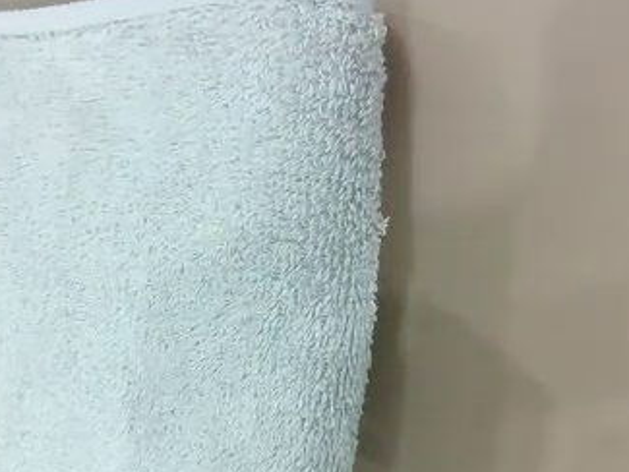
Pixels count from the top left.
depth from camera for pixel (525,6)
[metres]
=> About 0.139 metres
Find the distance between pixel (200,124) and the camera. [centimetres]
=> About 15.6 centimetres
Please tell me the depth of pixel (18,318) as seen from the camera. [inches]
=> About 7.2 inches
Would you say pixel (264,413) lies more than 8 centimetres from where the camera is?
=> Yes
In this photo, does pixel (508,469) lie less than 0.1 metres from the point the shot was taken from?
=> No
